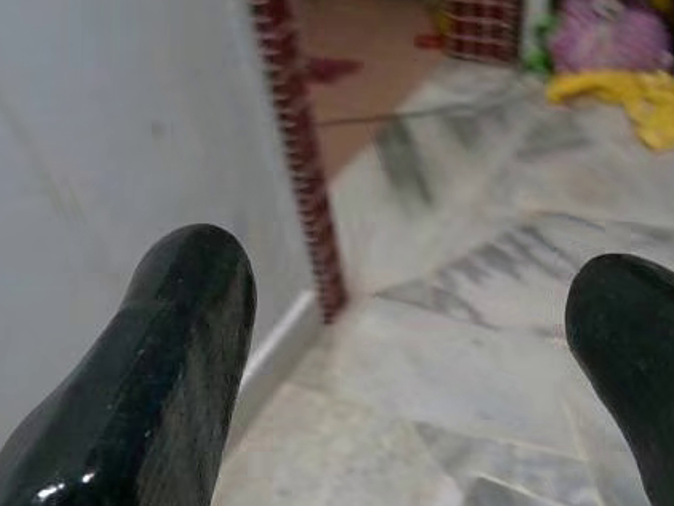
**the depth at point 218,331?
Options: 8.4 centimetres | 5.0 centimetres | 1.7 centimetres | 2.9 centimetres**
8.4 centimetres

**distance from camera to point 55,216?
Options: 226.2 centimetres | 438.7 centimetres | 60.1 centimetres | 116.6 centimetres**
60.1 centimetres

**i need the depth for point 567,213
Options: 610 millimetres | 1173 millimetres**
1173 millimetres

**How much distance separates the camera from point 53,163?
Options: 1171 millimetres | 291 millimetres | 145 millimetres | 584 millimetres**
584 millimetres

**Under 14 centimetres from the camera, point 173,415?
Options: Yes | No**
Yes

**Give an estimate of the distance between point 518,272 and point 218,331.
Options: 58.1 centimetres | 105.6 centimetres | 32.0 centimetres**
105.6 centimetres

